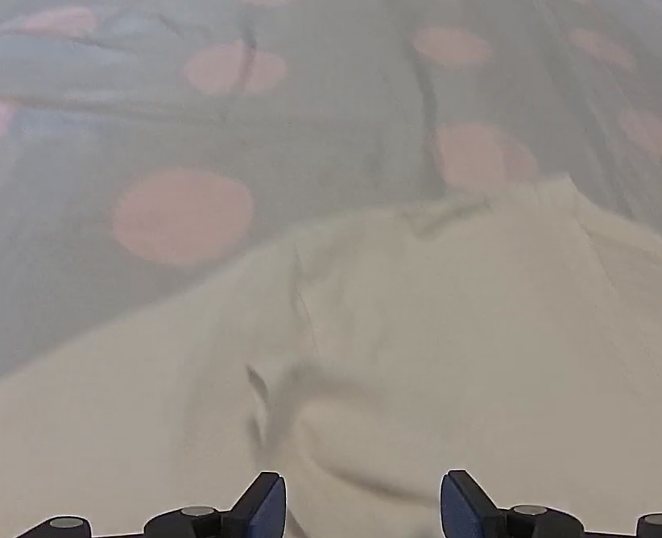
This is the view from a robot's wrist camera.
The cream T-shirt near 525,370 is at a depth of 26 cm.
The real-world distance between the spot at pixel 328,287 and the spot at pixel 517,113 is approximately 22 cm.
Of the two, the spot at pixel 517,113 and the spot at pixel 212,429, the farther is the spot at pixel 517,113.
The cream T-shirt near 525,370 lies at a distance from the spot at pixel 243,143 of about 20 cm.
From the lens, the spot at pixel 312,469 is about 22 cm away.
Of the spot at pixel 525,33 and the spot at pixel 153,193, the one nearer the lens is the spot at pixel 153,193.
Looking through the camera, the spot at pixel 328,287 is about 27 cm away.
